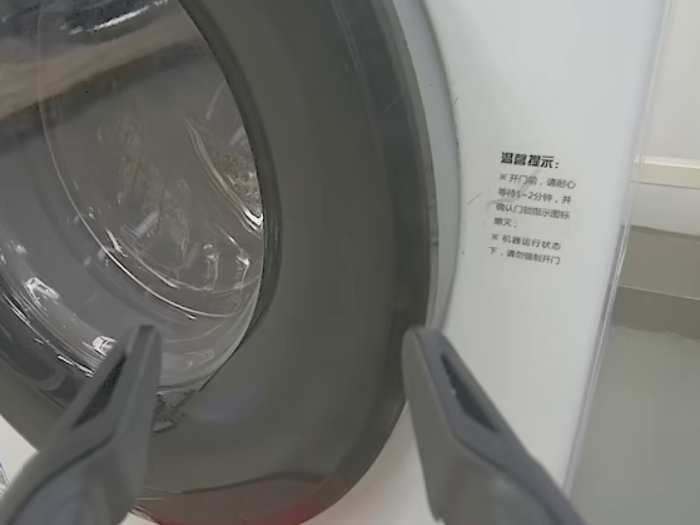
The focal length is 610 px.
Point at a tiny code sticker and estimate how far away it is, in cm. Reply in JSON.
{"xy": [532, 203], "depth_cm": 23.5}
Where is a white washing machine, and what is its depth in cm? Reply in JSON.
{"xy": [238, 30], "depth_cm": 23.9}
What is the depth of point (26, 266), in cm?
46.2
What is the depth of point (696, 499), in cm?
61.9
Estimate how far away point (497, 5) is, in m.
0.214
